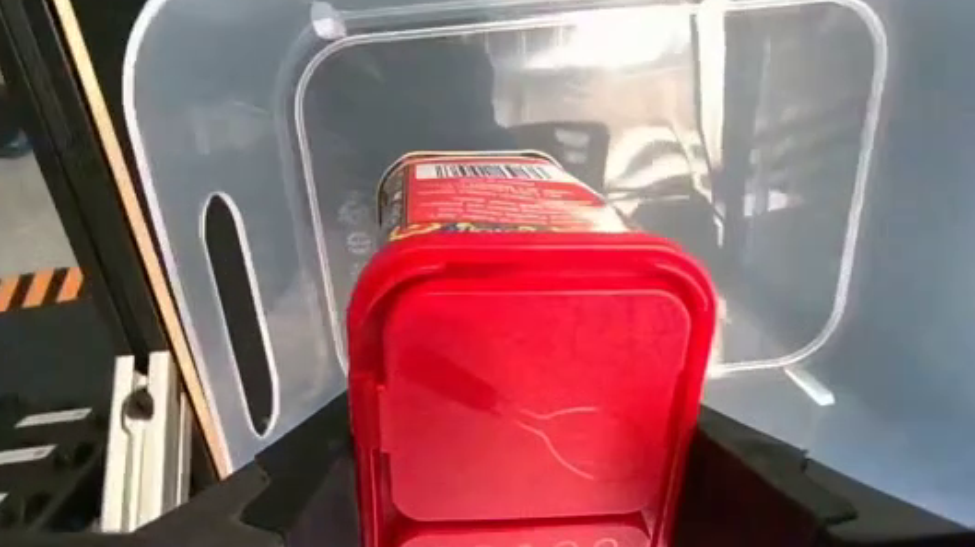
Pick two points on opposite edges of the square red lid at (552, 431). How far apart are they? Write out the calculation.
True span ≈ 4.6 cm
Edges: (355, 433), (691, 430)
Apparent span = √((691 - 355)² + (433 - 430)²) = 336 px
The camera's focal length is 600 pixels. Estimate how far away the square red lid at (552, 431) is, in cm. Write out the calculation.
Distance from the camera = focal length · true span / apparent span = 600 · 4.6 / 336 = 8.2 cm
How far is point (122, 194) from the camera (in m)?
0.19
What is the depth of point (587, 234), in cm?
7.6
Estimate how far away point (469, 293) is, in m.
0.07
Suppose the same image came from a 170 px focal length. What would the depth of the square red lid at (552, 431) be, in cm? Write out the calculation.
Distance from the camera = focal length · true span / apparent span = 170 · 4.6 / 336 = 2.3 cm
